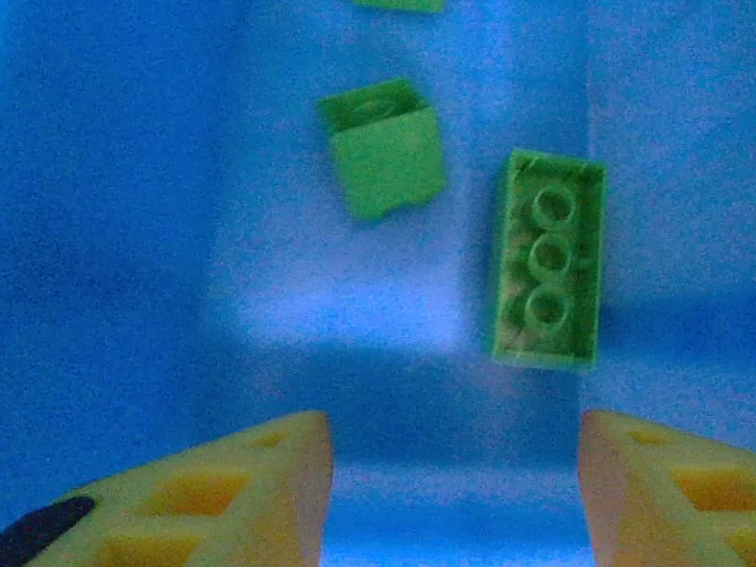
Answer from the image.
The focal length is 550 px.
To bring the long green plastic brick at <547, 260> to the shallow blue plastic tray at <727, 102>, should the robot move it toward the left or the right side of the image?
Answer:
Right.
Taking the shallow blue plastic tray at <727, 102> as the starting point, is the long green plastic brick at <547, 260> up or down in the frame?
Answer:
Down.
